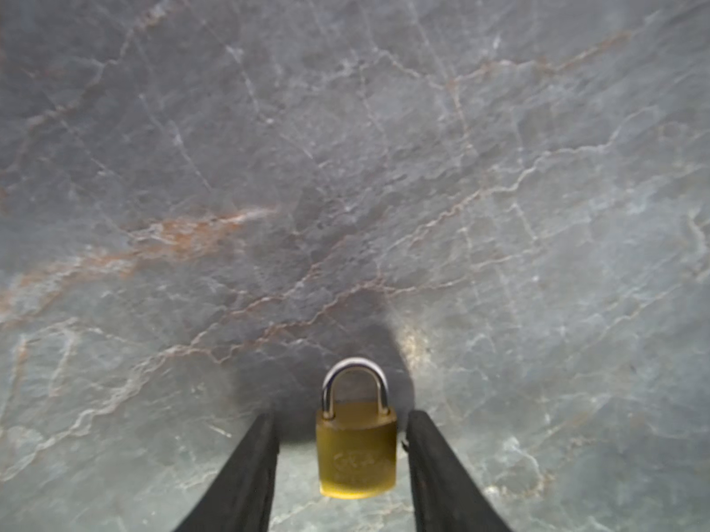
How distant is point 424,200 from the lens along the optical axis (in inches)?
3.39

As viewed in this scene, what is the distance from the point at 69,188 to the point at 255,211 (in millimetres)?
49

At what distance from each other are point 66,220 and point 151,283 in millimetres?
26

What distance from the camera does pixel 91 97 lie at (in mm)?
70

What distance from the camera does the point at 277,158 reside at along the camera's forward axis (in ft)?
0.258

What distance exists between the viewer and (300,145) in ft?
0.258

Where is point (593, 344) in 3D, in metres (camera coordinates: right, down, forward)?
(0.078, 0.024, 0.103)

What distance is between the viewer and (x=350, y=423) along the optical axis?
90mm

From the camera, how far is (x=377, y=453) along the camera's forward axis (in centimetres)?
9.1

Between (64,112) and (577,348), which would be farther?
(577,348)

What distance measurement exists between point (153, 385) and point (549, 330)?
0.415 ft

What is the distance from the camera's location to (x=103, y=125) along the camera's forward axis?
72 millimetres

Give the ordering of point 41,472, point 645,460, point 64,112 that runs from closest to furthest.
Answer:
point 64,112
point 41,472
point 645,460

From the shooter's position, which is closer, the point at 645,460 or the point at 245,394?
the point at 245,394

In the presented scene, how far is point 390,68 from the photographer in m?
0.077

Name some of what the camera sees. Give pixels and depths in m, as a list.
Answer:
- small brass padlock (356,453): 0.089 m
- grey stone-look tabletop (321,185): 0.082 m

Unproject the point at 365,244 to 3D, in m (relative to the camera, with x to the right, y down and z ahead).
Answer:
(0.003, -0.006, 0.087)

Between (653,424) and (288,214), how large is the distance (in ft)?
0.476
